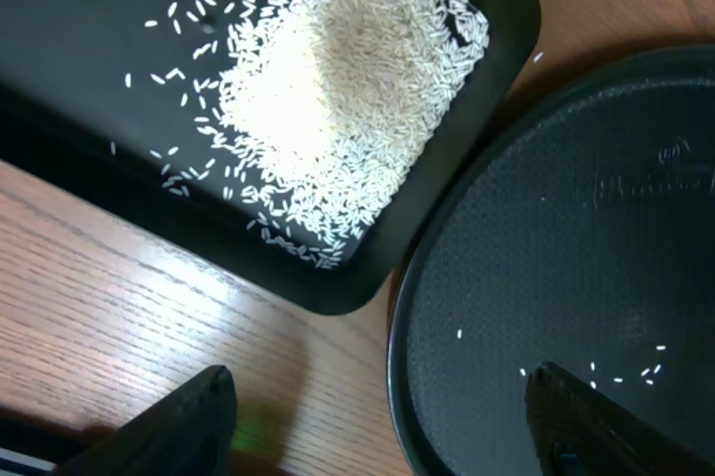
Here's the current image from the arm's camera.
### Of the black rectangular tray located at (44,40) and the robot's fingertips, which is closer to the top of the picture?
The black rectangular tray located at (44,40)

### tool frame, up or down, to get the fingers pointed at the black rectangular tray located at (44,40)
Up

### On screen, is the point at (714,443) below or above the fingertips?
Below

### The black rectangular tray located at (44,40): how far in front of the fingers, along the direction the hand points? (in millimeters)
153 millimeters

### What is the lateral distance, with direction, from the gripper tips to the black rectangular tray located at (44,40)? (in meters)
Left: 0.158 meters

